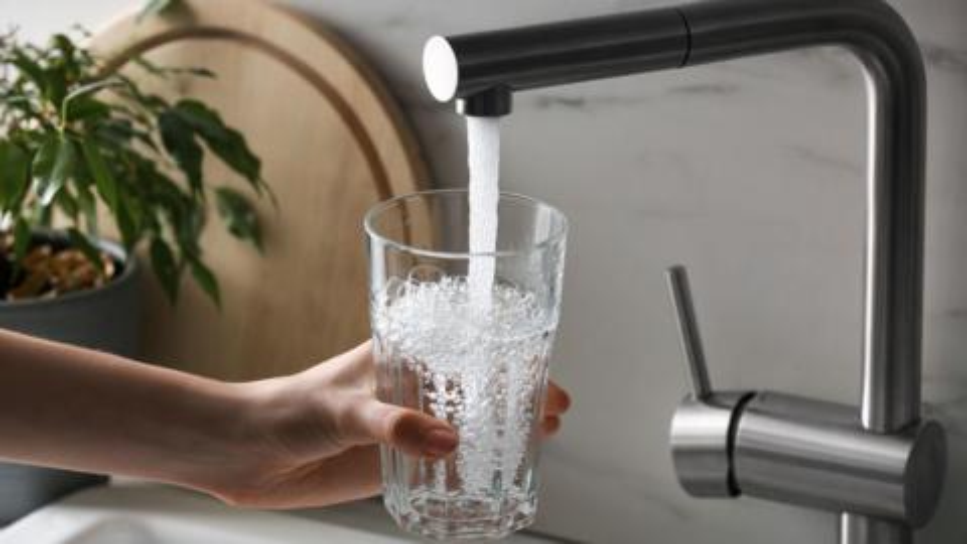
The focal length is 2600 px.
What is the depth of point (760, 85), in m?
1.230
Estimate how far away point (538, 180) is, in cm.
131.8
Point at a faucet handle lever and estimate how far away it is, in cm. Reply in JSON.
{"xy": [689, 329], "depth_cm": 121.1}
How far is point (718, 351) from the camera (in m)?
1.288
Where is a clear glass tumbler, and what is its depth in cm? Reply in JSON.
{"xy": [466, 355], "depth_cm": 100.6}
